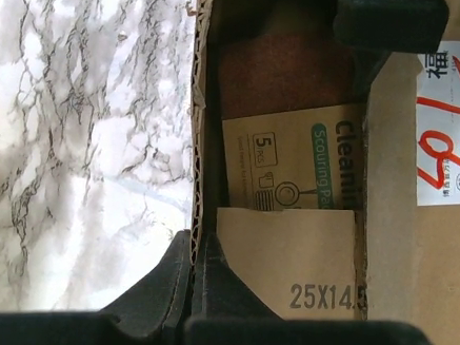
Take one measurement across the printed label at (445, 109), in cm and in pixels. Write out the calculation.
True size ≈ 7.4 cm
Edges: (435, 203), (454, 41)
Size in pixels = √((454 − 435)² + (203 − 41)²) = 163 px
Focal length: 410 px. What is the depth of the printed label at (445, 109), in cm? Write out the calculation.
Distance from the camera = focal length × true size / size in pixels = 410 × 7.4 / 163 = 18.6 cm
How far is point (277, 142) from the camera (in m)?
0.208
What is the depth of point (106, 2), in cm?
28.7
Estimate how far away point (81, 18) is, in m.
0.288
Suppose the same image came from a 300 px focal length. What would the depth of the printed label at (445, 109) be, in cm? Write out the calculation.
Distance from the camera = focal length × true size / size in pixels = 300 × 7.4 / 163 = 13.6 cm
